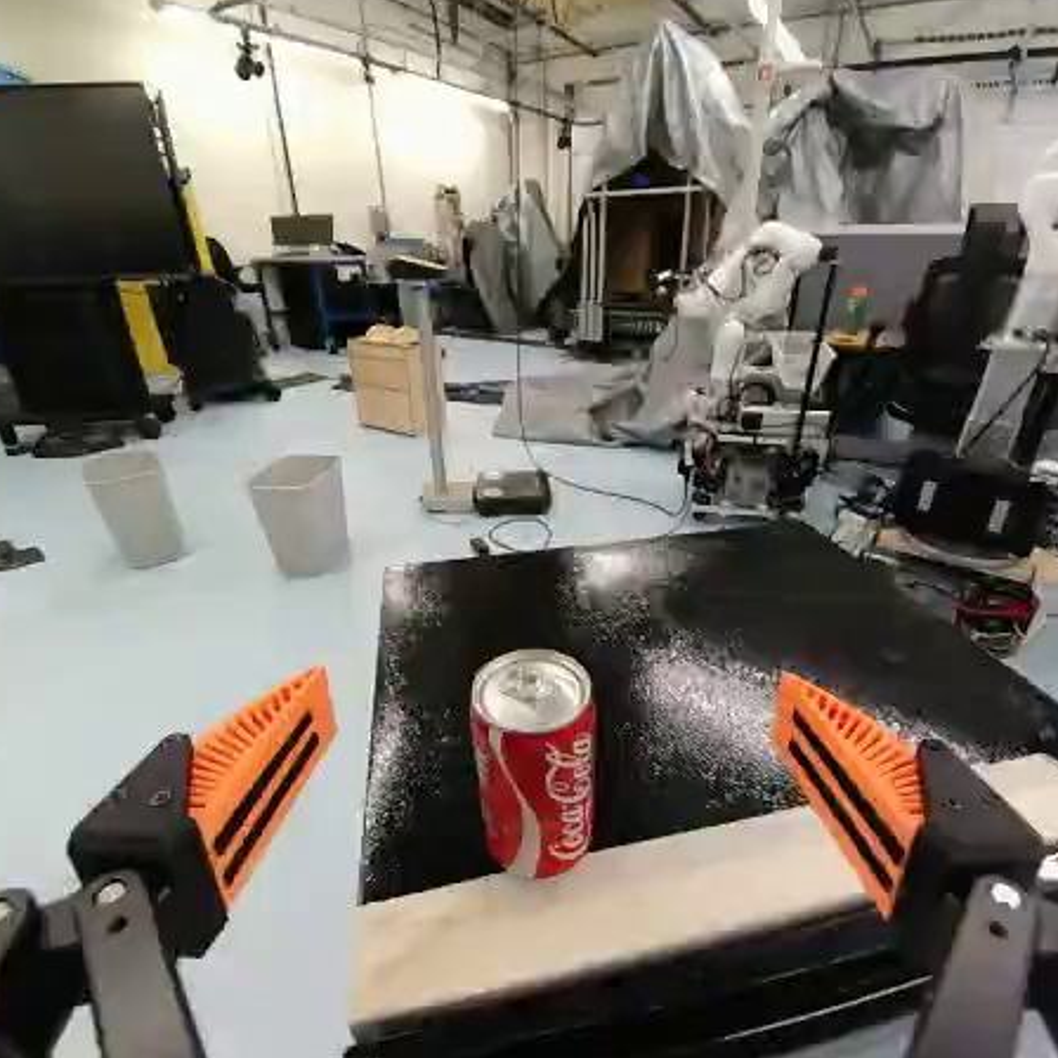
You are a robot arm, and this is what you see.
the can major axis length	0.12 meters
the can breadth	0.06 meters
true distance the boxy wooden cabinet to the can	3.66 meters
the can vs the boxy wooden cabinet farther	The boxy wooden cabinet
